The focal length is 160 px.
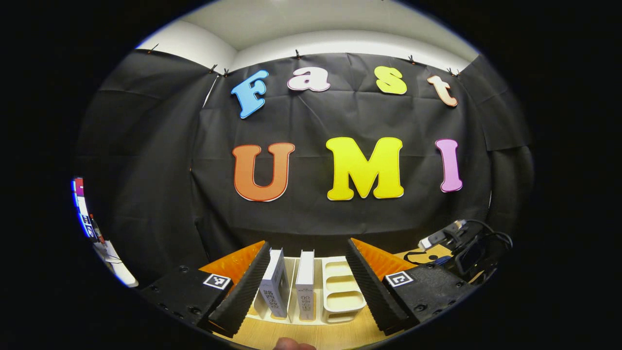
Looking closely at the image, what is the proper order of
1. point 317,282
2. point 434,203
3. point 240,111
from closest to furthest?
point 317,282
point 434,203
point 240,111

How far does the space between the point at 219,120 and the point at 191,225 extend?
2.348ft

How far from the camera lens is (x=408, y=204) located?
60.6 cm

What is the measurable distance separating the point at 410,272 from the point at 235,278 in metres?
0.114

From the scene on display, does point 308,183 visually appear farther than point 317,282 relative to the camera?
Yes

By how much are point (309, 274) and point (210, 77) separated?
133.5 cm

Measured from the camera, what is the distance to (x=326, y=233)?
2.203 ft

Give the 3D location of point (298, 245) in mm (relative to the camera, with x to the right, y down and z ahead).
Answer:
(-61, 386, 688)

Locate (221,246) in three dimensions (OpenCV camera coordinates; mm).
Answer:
(-530, 469, 717)

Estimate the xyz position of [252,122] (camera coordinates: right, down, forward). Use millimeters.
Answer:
(-310, -331, 742)

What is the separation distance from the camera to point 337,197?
67.2 centimetres

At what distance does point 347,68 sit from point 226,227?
51.55 inches

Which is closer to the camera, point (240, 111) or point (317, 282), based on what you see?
point (317, 282)

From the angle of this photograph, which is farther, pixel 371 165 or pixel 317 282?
pixel 371 165

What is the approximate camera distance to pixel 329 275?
1.273ft

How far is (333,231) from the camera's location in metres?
0.668

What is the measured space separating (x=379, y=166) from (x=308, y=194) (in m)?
0.357

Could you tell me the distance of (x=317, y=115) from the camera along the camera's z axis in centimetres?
71.3

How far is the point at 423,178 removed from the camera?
1.969 ft

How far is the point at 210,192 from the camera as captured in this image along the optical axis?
27.85 inches

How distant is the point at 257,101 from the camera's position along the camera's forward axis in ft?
2.464

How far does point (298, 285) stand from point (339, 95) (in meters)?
0.908

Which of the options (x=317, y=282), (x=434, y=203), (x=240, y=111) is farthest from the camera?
(x=240, y=111)
